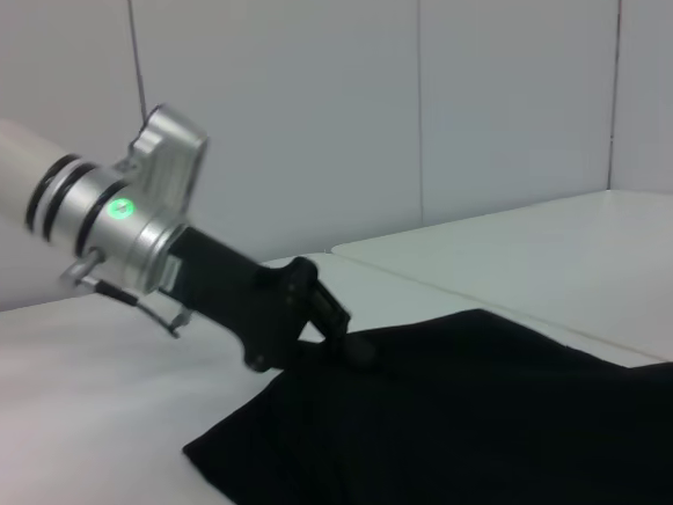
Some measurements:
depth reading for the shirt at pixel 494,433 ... 42.0 cm.
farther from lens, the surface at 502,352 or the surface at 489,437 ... The surface at 502,352.
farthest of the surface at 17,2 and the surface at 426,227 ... The surface at 426,227.
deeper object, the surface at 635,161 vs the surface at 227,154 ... The surface at 635,161.
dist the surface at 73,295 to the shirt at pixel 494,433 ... 54.0 cm.
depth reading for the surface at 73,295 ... 79.1 cm.
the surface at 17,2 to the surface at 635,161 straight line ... 94.0 cm.
